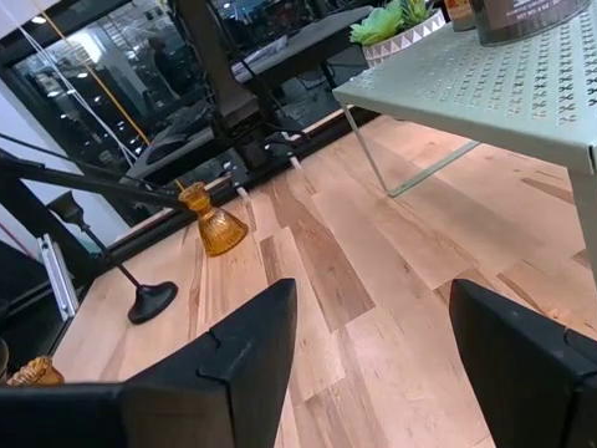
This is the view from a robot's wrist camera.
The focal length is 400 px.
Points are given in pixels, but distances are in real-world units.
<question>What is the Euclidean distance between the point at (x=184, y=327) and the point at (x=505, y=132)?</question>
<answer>39.2 centimetres</answer>
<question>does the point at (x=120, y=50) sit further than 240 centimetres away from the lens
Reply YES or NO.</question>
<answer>YES</answer>
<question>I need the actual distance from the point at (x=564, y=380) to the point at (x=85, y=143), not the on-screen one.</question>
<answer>381.1 centimetres</answer>
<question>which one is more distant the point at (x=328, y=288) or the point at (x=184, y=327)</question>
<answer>the point at (x=184, y=327)</answer>
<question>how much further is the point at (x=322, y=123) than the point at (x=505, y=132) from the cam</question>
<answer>61.3 centimetres</answer>
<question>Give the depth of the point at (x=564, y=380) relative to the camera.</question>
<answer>5.9 centimetres</answer>
